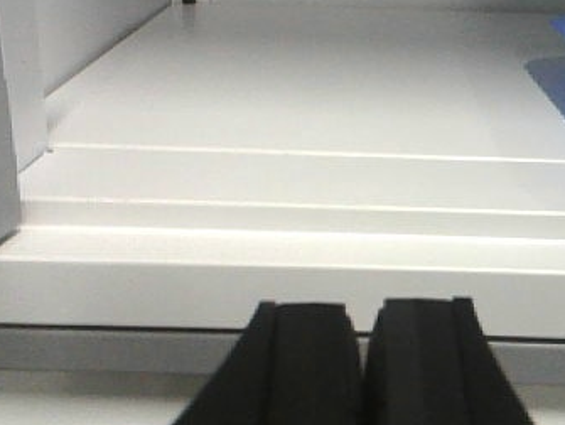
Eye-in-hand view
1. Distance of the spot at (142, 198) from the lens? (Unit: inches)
Somewhere near 12 inches.
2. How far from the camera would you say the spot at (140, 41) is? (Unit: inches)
21 inches or so.
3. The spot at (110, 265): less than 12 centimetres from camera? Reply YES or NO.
NO
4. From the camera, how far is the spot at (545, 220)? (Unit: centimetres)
I'd say 28 centimetres.
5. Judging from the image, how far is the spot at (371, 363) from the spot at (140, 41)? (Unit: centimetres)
46 centimetres
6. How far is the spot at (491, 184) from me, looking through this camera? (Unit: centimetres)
About 31 centimetres from the camera.
